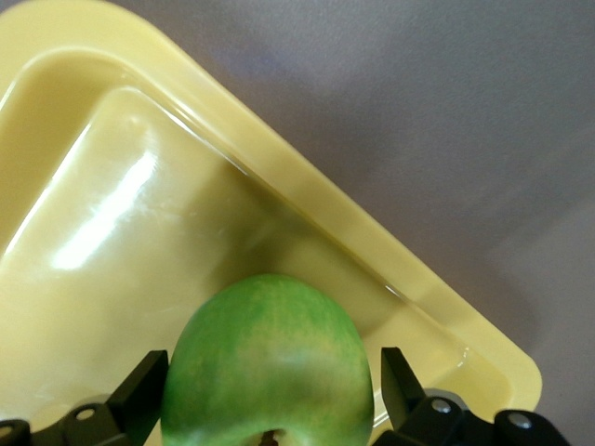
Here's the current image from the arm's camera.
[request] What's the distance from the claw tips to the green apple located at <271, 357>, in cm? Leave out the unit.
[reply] 5.4
